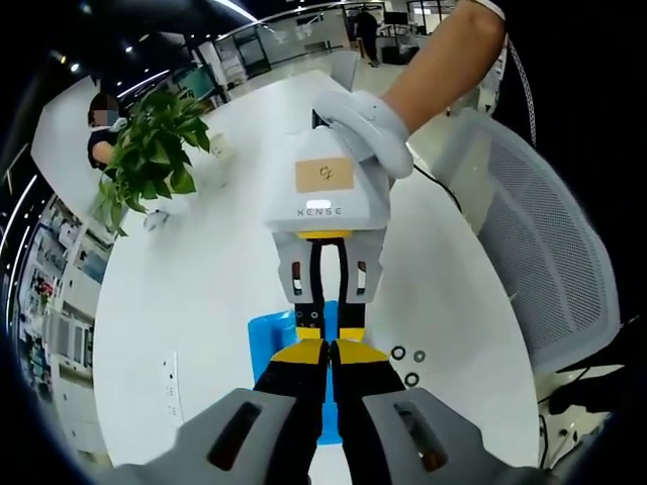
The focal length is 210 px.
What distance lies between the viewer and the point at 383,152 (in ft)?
0.29

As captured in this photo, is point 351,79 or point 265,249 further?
point 351,79

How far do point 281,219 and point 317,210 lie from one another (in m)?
0.02

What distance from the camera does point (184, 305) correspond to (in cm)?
34.2

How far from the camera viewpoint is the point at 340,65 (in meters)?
0.83

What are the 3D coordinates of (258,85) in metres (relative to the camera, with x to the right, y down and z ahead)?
(-1.535, -3.478, 3.575)

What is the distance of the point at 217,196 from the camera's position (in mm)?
502

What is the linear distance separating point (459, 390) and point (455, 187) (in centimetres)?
35.7

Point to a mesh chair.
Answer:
[536, 254]

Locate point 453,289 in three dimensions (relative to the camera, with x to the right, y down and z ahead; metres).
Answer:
(0.177, 0.065, 0.260)

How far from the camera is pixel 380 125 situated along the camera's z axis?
0.272ft

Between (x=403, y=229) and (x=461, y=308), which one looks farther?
(x=403, y=229)

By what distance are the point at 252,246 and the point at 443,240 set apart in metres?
0.33

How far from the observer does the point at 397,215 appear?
347 millimetres

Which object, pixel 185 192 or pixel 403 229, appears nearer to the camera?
pixel 403 229

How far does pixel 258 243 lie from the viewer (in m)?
0.38

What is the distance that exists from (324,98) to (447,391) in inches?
12.39

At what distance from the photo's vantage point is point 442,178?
0.38 m
